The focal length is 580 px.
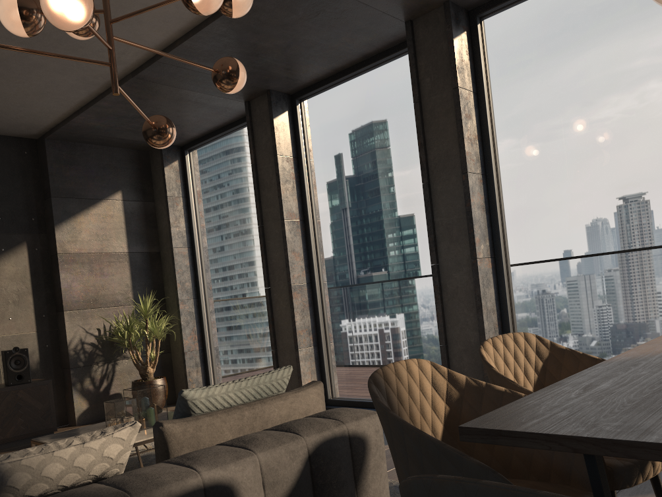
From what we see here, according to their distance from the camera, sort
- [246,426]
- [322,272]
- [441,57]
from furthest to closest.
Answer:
1. [322,272]
2. [441,57]
3. [246,426]

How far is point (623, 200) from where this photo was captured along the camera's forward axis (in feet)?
12.1

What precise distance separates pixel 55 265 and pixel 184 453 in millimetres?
4890

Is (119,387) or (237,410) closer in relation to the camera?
(237,410)

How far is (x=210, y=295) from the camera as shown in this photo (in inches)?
265

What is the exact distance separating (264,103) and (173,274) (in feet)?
7.59

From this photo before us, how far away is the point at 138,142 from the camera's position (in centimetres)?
668

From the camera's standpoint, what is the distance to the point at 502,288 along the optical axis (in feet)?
13.8

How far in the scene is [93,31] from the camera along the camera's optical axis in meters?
2.52

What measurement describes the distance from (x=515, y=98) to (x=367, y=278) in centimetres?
188

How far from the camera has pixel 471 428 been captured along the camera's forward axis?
107cm

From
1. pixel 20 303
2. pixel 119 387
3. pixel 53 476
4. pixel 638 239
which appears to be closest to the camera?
pixel 53 476

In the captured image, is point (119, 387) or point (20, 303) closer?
point (20, 303)

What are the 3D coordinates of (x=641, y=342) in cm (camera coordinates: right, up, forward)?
(194, -59, 361)

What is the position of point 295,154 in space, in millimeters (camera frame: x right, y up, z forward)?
(-341, 882, 5624)

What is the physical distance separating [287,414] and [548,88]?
9.76 ft

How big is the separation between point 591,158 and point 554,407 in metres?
3.08

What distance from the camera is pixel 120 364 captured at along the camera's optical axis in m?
6.37

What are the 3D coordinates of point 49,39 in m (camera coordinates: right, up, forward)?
(-1.98, 1.46, 4.24)

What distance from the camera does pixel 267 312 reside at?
18.3ft

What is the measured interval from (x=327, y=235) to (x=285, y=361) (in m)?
1.25

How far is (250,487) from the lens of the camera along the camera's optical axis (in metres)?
1.73

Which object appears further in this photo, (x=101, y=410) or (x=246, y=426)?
(x=101, y=410)
